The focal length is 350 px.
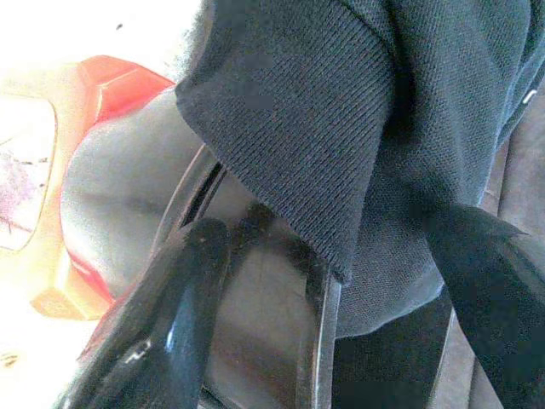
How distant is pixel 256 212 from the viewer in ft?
0.29

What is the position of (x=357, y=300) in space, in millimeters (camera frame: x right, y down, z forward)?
(28, 34, 117)

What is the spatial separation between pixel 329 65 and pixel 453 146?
39 mm

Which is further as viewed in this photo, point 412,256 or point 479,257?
point 412,256

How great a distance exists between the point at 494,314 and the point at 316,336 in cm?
3.9

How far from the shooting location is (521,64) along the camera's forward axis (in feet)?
0.39

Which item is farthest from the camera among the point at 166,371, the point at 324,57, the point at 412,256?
the point at 412,256

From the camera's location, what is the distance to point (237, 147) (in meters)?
0.08

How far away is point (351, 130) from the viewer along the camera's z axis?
82 millimetres

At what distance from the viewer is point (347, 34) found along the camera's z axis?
0.08m

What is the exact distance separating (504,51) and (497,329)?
81 millimetres

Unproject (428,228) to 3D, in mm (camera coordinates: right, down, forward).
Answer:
(43, 8, 96)

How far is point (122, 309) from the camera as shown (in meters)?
0.06

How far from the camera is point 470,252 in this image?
81 mm

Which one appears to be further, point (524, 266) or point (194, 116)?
point (194, 116)

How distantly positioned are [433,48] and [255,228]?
0.06 metres

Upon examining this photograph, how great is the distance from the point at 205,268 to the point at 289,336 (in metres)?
0.03

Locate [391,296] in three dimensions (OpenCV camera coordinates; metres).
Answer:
(0.040, 0.033, 0.118)

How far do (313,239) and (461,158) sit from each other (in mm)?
53

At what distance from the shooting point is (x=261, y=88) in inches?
3.32

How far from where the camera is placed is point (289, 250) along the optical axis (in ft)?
0.28

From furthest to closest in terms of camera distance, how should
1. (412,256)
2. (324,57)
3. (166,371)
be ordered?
(412,256)
(324,57)
(166,371)
